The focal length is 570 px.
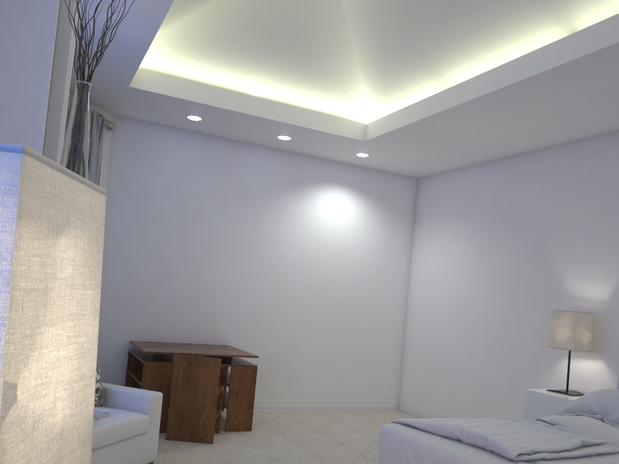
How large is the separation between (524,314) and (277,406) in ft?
7.87

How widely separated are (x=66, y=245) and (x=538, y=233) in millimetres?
4662

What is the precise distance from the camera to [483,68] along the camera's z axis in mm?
3919

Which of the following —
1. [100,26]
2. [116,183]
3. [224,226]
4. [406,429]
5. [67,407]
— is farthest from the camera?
[224,226]

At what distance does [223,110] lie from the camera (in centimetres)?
455

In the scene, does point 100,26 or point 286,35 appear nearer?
point 100,26

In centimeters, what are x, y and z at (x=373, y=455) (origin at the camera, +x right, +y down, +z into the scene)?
(47, 163, 410)

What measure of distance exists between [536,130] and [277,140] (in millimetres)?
2193

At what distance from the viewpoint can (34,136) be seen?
3.14ft

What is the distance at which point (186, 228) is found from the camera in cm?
515

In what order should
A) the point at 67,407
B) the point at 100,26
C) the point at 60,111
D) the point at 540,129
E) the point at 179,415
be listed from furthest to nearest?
the point at 540,129, the point at 179,415, the point at 100,26, the point at 60,111, the point at 67,407

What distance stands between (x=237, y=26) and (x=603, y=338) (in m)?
3.42

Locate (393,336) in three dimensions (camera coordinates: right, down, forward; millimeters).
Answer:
(895, 1105, 6046)

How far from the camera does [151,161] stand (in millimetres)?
5055

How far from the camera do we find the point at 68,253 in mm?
519

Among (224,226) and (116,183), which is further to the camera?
(224,226)

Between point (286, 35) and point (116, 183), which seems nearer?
point (286, 35)

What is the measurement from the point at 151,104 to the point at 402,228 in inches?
115

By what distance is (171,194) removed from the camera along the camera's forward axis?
16.8ft

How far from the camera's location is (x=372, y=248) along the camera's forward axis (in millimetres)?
5993

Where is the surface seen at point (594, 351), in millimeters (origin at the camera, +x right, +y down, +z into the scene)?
(2035, 853, 4069)

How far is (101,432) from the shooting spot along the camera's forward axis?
2885 mm

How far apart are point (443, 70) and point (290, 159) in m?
1.92
